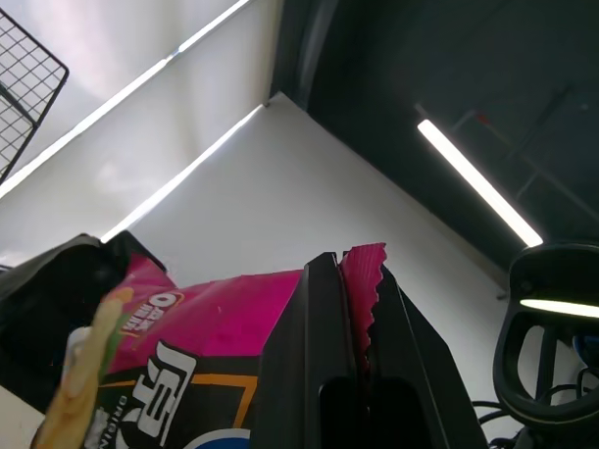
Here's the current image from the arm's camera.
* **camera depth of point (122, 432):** 11.4 centimetres
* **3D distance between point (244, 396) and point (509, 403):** 20.0 centimetres
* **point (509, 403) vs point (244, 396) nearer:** point (244, 396)
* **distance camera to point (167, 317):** 13.9 centimetres
